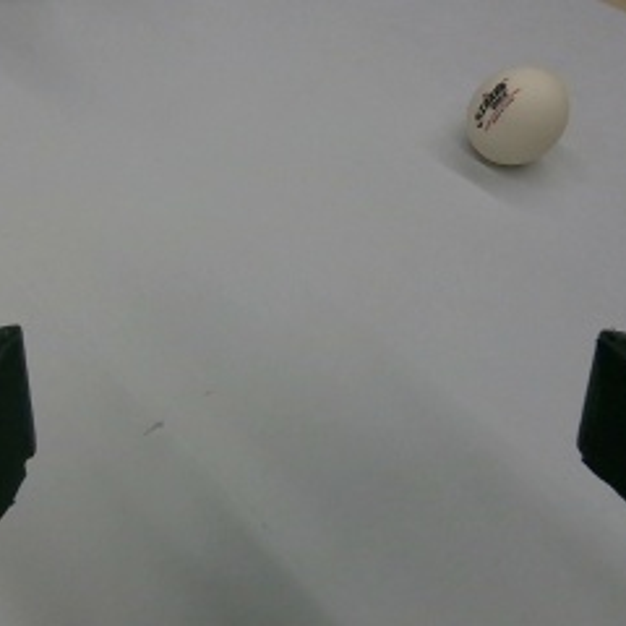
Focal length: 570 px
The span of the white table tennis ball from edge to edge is 0.04 m.
